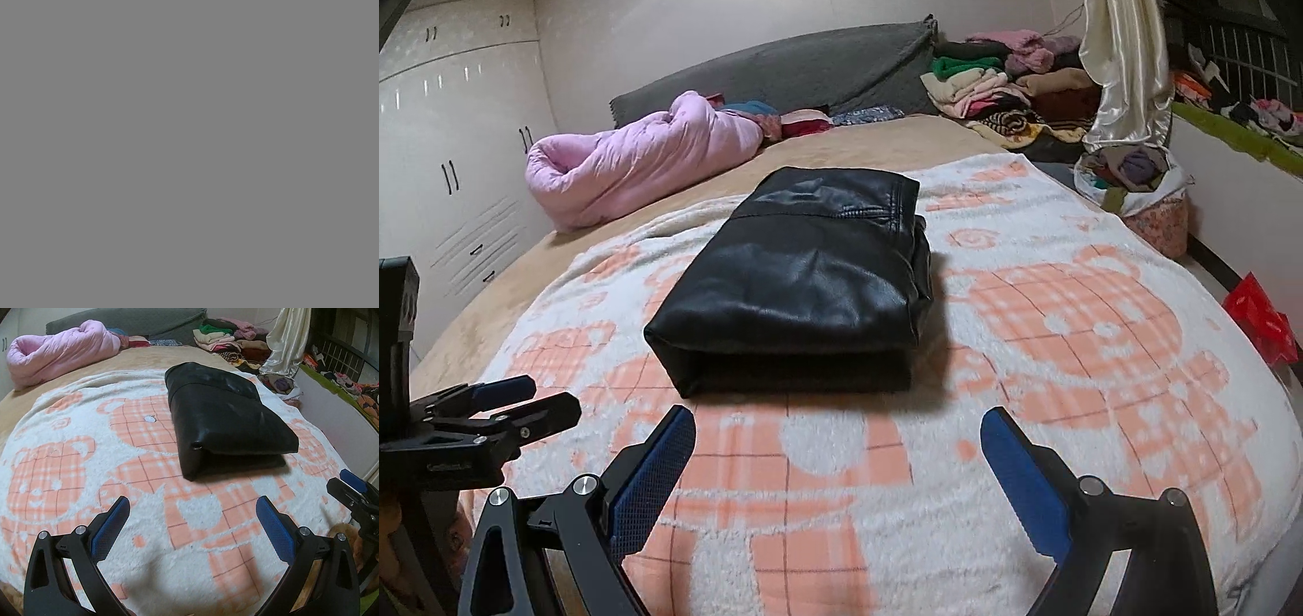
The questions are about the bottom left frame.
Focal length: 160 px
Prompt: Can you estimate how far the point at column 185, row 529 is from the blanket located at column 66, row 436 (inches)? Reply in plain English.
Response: The vector from the blanket located at column 66, row 436 to the point at column 185, row 529 has a length of 12.3 inches.

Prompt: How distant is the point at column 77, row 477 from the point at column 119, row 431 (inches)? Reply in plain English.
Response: The segment joining the point at column 119, row 431 and the point at column 77, row 477 has a length of 5.2 inches.

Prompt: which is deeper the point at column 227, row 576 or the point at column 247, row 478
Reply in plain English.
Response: Comparing how far the point at column 227, row 576 and the point at column 247, row 478 are from the camera, the farther is the point at column 247, row 478.

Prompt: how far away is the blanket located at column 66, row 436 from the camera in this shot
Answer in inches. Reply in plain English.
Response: From where the picture was taken, the blanket located at column 66, row 436 is about 10.2 inches away.

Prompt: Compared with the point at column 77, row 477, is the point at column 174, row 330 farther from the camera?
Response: yes

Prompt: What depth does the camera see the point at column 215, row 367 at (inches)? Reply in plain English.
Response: The estimated depth of the point at column 215, row 367 from the camera is 32.3 inches.

